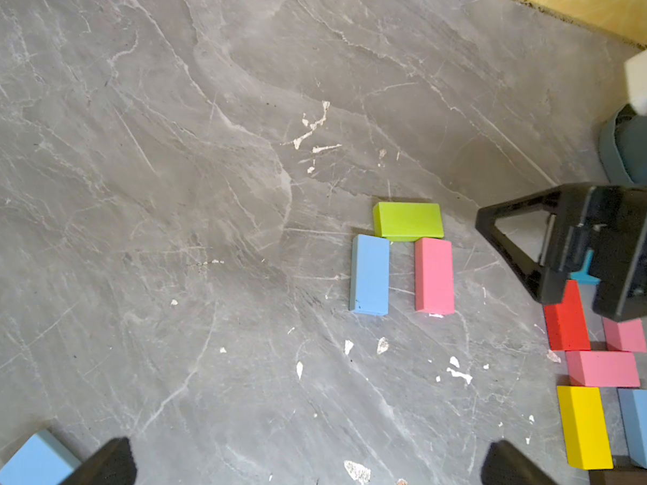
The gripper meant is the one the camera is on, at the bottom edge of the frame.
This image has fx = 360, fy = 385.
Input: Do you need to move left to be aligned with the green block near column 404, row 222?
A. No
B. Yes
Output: A
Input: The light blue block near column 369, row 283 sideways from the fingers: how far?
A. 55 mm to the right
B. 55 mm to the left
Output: A
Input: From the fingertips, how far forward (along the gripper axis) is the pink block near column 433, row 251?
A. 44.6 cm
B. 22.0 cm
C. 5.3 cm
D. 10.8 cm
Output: B
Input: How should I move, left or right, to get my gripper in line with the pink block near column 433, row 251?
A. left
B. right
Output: B
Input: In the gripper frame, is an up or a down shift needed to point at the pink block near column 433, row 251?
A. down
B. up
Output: A
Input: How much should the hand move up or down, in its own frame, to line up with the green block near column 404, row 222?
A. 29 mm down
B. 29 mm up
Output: A
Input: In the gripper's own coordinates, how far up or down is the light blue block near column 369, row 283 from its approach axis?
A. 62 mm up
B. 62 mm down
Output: B
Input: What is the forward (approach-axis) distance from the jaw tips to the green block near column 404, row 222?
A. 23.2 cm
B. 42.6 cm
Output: A
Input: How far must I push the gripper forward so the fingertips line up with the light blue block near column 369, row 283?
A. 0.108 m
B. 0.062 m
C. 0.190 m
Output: C
